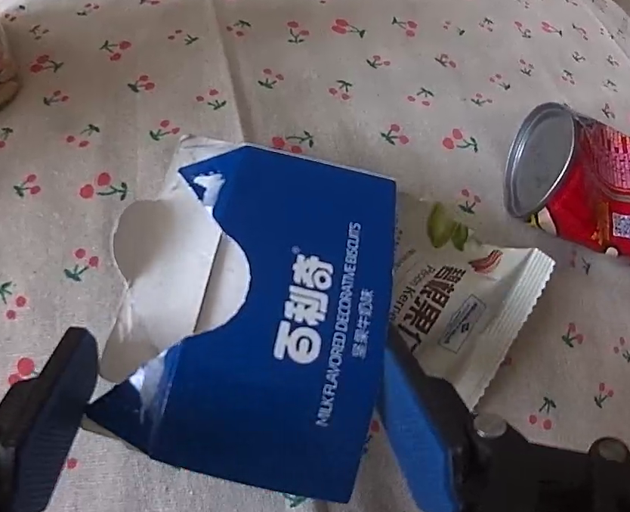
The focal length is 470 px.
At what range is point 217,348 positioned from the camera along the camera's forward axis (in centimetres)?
10.4

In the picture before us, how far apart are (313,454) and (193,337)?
0.04 m

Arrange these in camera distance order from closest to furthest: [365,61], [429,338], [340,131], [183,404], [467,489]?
[467,489]
[183,404]
[429,338]
[340,131]
[365,61]

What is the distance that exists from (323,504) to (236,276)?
77 millimetres

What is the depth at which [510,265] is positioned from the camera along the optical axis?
0.514ft

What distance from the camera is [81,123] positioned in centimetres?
17.2

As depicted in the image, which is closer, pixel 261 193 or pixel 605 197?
pixel 261 193

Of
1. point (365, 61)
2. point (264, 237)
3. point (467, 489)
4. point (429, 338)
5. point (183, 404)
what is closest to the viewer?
point (467, 489)

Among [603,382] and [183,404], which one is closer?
[183,404]

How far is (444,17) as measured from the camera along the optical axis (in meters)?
0.25

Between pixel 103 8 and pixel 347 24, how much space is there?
0.13 metres

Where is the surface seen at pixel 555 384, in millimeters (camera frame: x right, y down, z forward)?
(98, 52, 163)

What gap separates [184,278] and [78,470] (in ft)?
0.24

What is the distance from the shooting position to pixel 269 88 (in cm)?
19.7

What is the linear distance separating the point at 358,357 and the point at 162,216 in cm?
6.5

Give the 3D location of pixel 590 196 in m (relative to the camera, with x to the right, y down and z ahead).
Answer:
(0.111, -0.021, 0.161)

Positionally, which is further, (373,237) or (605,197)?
(605,197)

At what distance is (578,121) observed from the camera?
0.524ft

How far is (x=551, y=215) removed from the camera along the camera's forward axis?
0.543 feet

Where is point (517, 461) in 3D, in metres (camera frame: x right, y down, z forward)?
(0.038, 0.038, 0.074)

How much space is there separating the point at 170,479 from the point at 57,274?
0.264 feet

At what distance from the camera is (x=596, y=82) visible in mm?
250

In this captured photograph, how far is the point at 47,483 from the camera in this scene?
74mm
